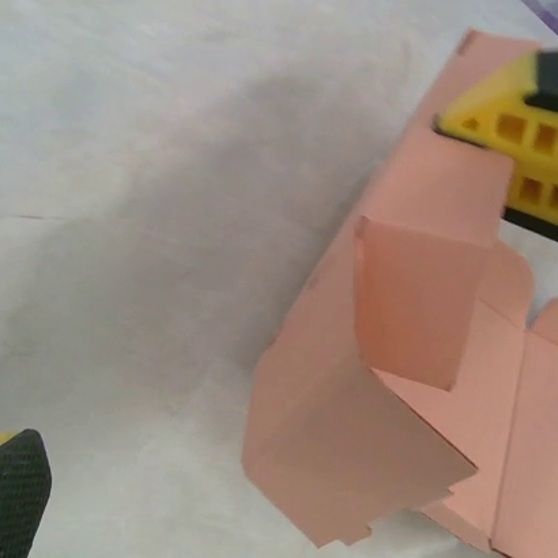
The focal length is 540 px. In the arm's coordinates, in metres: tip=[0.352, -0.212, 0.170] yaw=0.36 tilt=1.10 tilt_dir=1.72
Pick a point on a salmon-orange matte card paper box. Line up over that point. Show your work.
Salmon-orange matte card paper box: at (467, 408)
Spot straight below the gripper: (164, 552)
Gap right in the image ≈ 0.154 m
Gap up in the image ≈ 0.074 m
Image right, in the arm's axes = (cos(yaw), sin(yaw)) = (cos(0.36), sin(0.36)) = (0.936, 0.352)
Image up, in the arm's axes = (-sin(yaw), cos(yaw)) = (-0.352, 0.936)
Move = gap right · image right + gap up · image up = 0.154 · (0.936, 0.352) + 0.074 · (-0.352, 0.936) = (0.118, 0.123) m
New position = tip + move = (0.352, -0.212) + (0.118, 0.123) = (0.470, -0.089) m
Distance to move = √(0.118² + 0.123²) = 0.170 m
Lined up before the move (within 0.02 m)? 0.170 ≥ 0.02, so no
